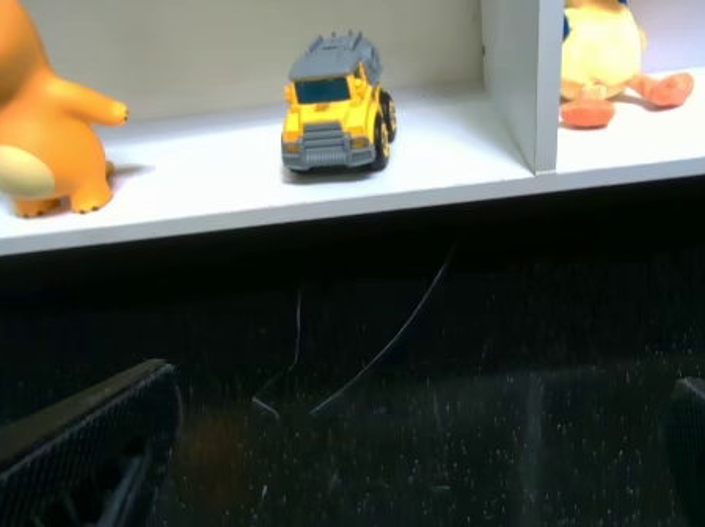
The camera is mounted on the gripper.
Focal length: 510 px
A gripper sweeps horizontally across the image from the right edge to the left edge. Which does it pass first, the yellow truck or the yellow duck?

The yellow duck

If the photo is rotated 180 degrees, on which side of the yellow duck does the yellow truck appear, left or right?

Right

